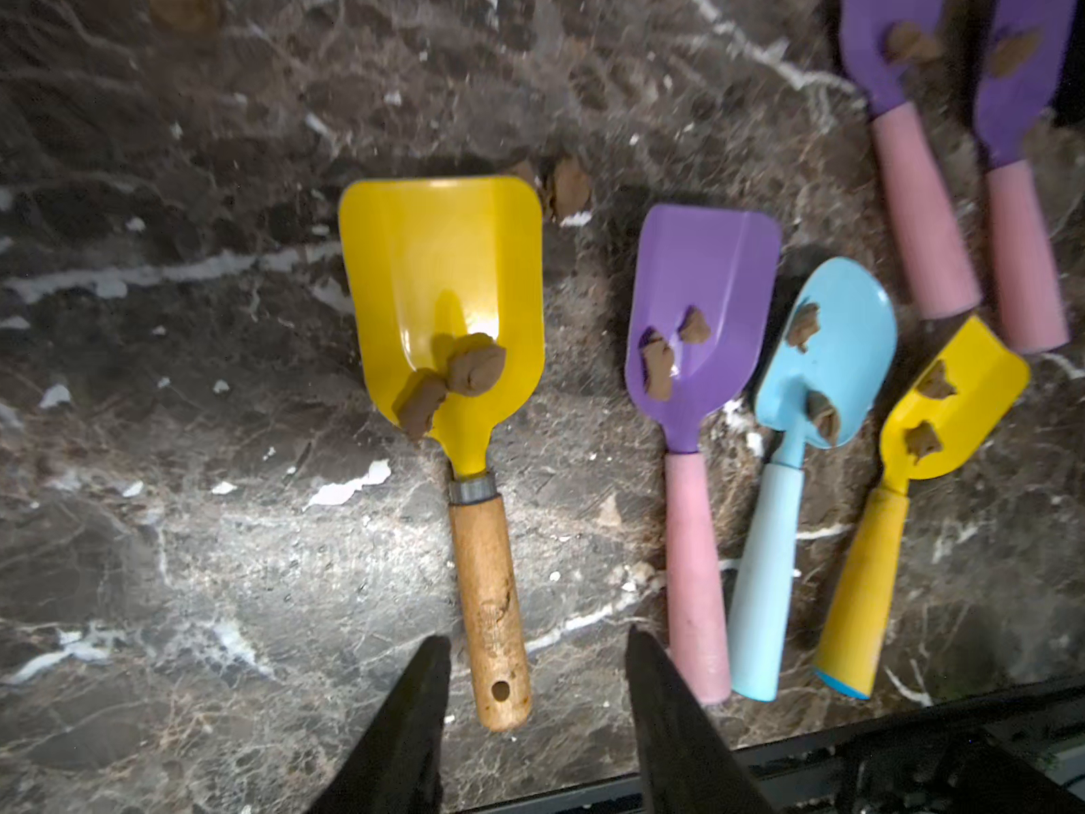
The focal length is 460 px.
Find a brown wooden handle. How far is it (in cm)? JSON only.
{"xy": [486, 577], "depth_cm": 17.2}
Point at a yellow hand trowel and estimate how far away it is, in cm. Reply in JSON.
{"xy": [968, 389], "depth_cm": 26.2}
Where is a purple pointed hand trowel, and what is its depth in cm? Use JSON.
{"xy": [709, 253], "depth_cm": 19.9}
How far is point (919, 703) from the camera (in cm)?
29.9
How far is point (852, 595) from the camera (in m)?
0.242
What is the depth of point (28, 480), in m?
0.144
